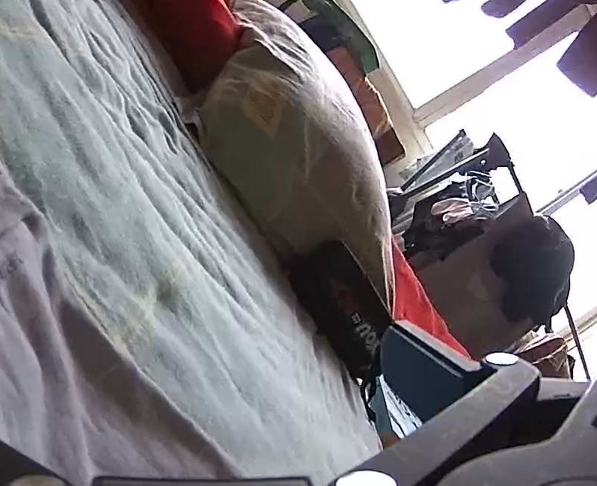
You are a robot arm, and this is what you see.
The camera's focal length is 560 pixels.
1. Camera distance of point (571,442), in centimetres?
The camera is 7.4 cm from point (571,442).
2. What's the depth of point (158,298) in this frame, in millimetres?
Point (158,298) sits about 278 mm away.
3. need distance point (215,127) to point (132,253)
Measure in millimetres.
I'd say 401 mm.
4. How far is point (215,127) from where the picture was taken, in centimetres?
Roughly 64.7 cm.
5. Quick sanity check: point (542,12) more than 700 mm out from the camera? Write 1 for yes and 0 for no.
1
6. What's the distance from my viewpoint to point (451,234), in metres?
Depth: 1.970 m.
